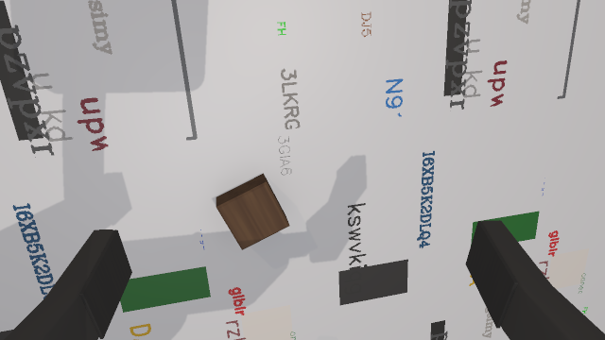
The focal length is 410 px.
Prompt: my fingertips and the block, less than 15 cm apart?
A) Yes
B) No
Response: A) Yes

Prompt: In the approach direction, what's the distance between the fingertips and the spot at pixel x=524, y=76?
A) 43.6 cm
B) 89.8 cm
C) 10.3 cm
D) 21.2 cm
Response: C) 10.3 cm

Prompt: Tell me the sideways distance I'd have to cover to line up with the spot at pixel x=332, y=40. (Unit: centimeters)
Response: 1.6 cm right

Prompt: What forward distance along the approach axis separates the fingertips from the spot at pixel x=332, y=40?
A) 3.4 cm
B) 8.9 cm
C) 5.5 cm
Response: B) 8.9 cm

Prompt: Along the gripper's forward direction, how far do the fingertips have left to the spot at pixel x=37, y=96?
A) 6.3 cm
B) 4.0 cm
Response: A) 6.3 cm

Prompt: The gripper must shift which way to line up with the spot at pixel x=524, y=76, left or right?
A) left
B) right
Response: B) right

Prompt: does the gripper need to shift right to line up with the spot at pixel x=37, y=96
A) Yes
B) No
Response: B) No

